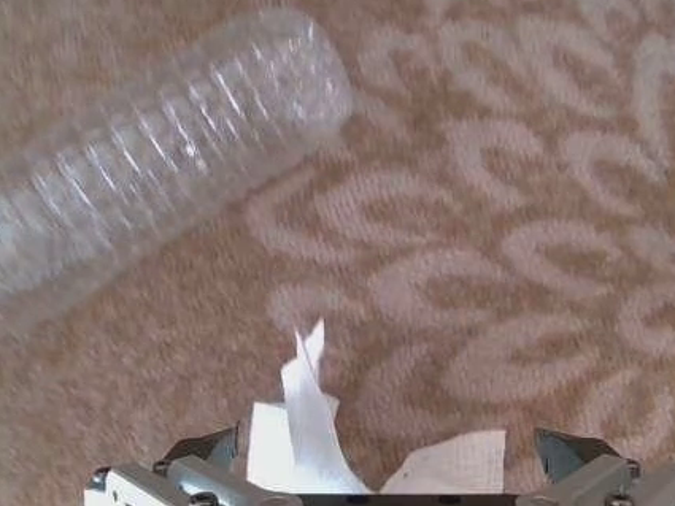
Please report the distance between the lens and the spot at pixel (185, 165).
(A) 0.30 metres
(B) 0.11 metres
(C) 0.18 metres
(A)
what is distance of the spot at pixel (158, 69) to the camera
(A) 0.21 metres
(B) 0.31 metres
(B)
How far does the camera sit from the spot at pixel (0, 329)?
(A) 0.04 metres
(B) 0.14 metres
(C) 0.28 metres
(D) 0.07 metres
(C)
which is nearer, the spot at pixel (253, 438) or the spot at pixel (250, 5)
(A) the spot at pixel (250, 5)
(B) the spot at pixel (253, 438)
(B)
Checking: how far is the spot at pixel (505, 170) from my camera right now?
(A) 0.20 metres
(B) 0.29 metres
(B)
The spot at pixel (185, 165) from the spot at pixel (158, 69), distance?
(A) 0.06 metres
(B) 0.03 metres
(A)
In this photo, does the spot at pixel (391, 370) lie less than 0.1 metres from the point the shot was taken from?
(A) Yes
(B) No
(B)
